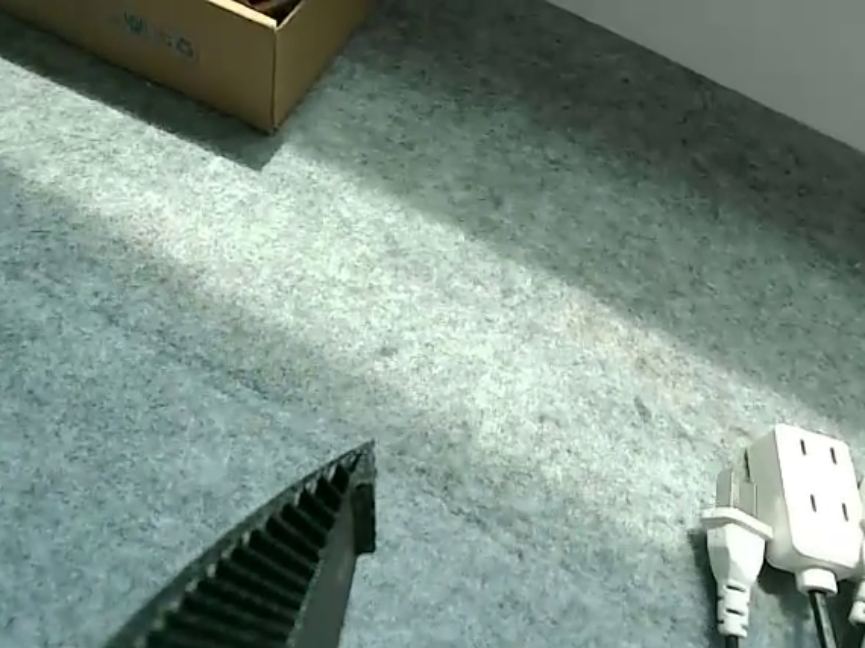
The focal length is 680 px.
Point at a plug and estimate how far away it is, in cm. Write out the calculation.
Pixel: (802, 471)
Edges: (794, 427), (823, 593)
Apparent size = √((823 − 794)² + (593 − 427)²) = 169 px
Physical size ≈ 5.6 cm
Distance = focal length × physical size ÷ apparent size = 680 × 5.6 ÷ 169 = 22.5 cm
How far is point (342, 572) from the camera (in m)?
0.11
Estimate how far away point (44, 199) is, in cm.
24.7
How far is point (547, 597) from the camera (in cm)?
21.4
